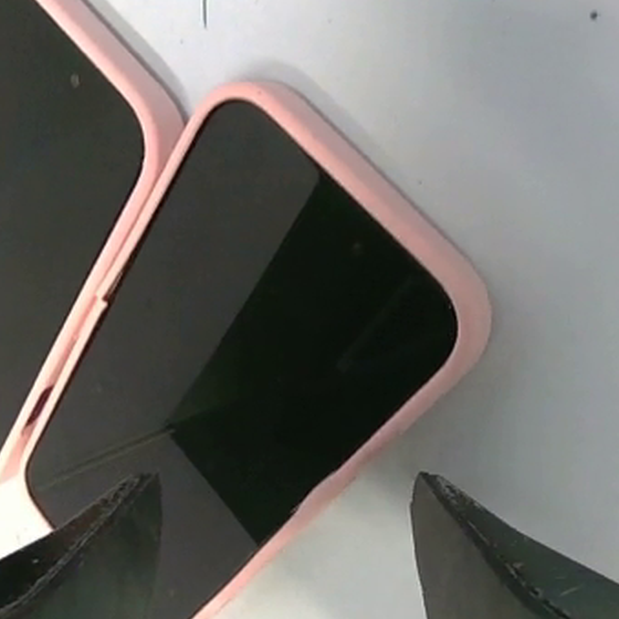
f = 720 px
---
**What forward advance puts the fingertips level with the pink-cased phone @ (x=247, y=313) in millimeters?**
Something like 32 millimetres.

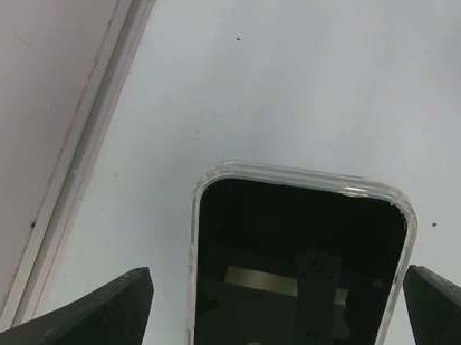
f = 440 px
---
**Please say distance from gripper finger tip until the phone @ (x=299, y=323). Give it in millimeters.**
About 32 millimetres from the phone @ (x=299, y=323).

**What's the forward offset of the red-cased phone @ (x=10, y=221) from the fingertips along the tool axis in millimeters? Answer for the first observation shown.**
Roughly 75 millimetres ahead of the tips.

